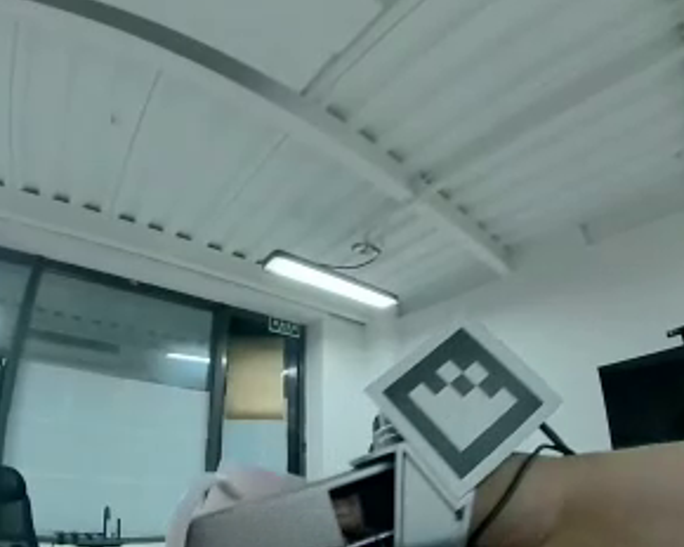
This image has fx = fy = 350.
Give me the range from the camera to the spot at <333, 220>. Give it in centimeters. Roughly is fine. approximately 286 centimeters
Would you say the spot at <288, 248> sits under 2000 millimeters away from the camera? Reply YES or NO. NO
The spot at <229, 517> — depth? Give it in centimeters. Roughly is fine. approximately 13 centimeters
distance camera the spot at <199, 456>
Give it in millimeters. approximately 2596 millimeters
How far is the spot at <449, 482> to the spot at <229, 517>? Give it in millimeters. approximately 97 millimeters
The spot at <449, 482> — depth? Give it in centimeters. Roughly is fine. approximately 12 centimeters
